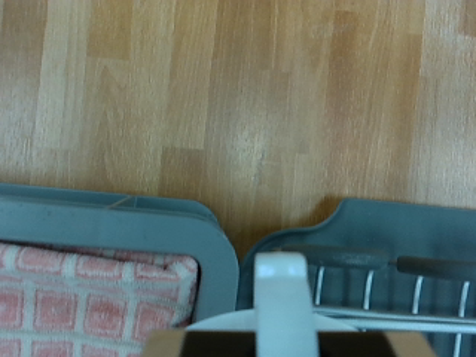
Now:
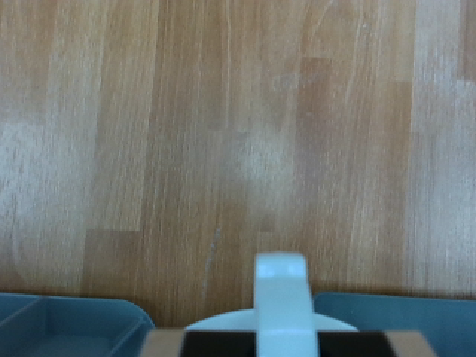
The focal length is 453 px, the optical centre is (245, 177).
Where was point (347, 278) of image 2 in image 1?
[364, 193]
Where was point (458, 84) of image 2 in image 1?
[459, 37]
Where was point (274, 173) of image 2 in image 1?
[310, 106]
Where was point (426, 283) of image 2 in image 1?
[426, 198]
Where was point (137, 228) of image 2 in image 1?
[201, 147]
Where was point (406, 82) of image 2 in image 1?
[418, 34]
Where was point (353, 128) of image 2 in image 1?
[374, 72]
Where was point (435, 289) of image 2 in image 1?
[433, 203]
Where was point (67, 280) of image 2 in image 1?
[147, 186]
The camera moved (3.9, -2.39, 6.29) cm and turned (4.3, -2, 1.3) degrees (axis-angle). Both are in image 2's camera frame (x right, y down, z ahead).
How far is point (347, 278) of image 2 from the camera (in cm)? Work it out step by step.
Match in image 1: (364, 193)
Lens distortion: small
Corrected for the turn = (364, 193) rotated by (-4.3, 2, -1.3) degrees = (382, 225)
Disparity in y = 225 - 278 = -53 px
Pixels from centre = 225 - 177 = 48 px
Depth = (focal length * move down - pixels from centre * move ahead) / disparity = (453 * (-2.39) - 48 * 6.29) / (-53) = (-1082.67 - 301.92) / (-53) = -1384.59 / (-53) = 26.1 cm
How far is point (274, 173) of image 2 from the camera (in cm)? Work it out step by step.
Match in image 1: (310, 106)
Lens distortion: small
Corrected for the turn = (310, 106) rotated by (-4.3, 2, -1.3) degrees = (324, 139)
Disparity in x = 324 - 274 = 50 px
Pixels from centre = 324 - 245 = 79 px
Depth = (focal length * move right - pixels from centre * move ahead) / disparity = (453 * 3.9 - 79 * 6.29) / 50 = (1766.7 - 496.91) / 50 = 1269.79 / 50 = 25.4 cm
